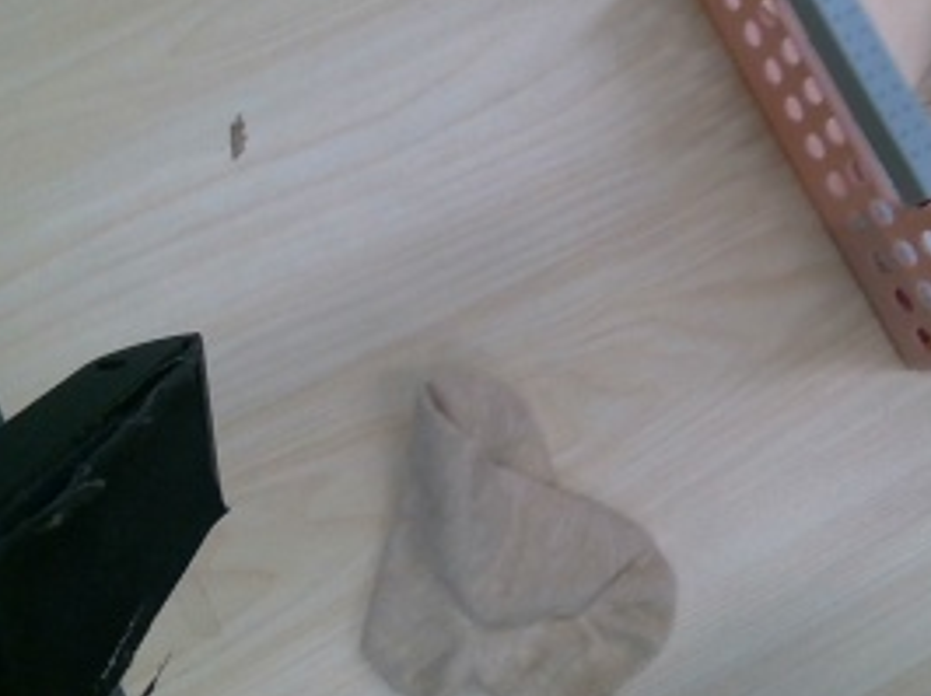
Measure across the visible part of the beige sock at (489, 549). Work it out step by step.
Physical span ~ 10.3 cm
Endpoints: (387, 530), (676, 586)
Span in pixels = sqrt((676 - 387)**2 + (586 - 530)**2) = 294 px
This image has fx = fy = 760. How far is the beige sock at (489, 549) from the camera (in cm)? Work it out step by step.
Depth = focal length * physical span / span in pixels = 760 * 10.3 / 294 = 26.6 cm
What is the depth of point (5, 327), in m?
0.263
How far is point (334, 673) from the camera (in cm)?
25.7
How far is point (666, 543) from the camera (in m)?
0.268
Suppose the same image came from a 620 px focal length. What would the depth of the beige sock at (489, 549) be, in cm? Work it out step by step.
Depth = focal length * physical span / span in pixels = 620 * 10.3 / 294 = 21.7 cm
